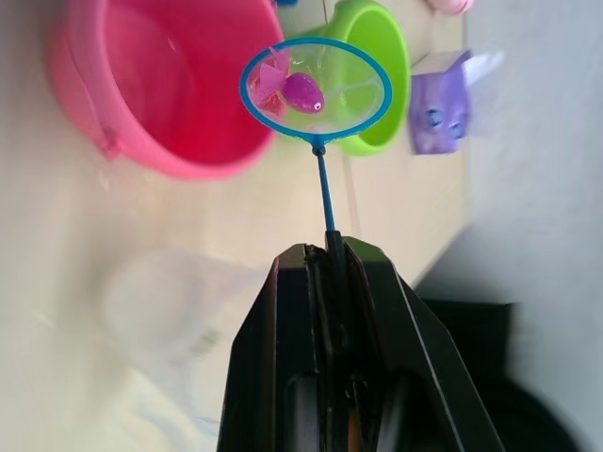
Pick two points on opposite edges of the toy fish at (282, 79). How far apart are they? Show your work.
Real size ≈ 3.1 cm
Endpoints: (259, 76), (318, 86)
Size in the image = √((318 - 259)² + (86 - 76)²) = 60 px
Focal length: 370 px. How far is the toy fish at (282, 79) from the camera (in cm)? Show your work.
Depth = focal length × real size / size in the image = 370 × 3.1 / 60 = 19.1 cm
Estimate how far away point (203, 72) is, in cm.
24.0
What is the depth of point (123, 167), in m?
0.225
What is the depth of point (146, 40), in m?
0.220
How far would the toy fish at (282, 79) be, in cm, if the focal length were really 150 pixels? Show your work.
Depth = focal length × real size / size in the image = 150 × 3.1 / 60 = 7.8 cm
